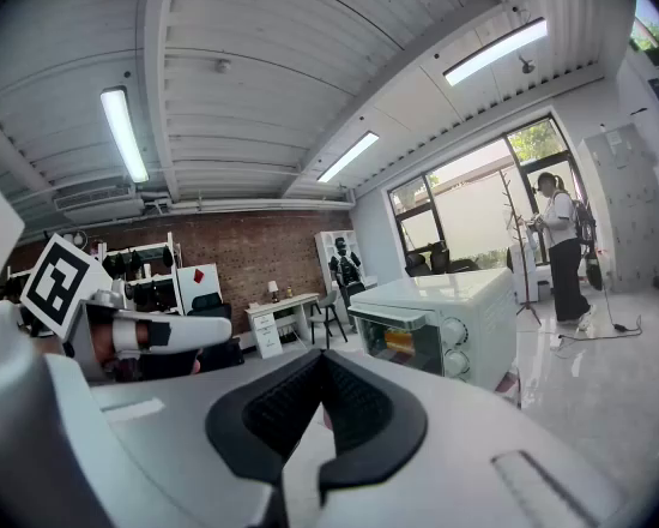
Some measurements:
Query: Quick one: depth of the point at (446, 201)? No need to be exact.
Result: 10 ft
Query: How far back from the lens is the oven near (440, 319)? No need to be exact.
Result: 1 ft
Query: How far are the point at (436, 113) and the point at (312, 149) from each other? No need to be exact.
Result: 6 ft
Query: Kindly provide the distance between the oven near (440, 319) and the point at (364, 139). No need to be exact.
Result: 7 ft
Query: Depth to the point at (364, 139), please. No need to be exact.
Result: 6 ft
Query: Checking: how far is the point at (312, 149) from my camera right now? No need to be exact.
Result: 8 ft
